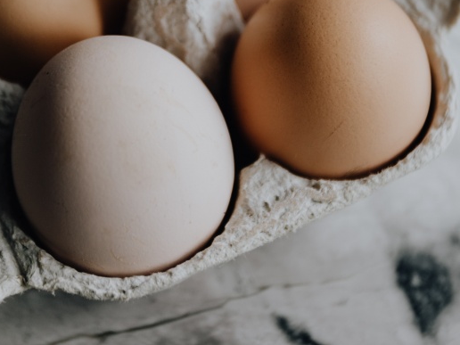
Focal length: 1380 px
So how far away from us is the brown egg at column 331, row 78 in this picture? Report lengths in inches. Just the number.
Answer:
12.0
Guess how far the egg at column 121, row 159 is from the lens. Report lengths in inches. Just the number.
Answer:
11.5
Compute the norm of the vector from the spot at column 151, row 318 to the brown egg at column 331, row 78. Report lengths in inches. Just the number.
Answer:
3.0
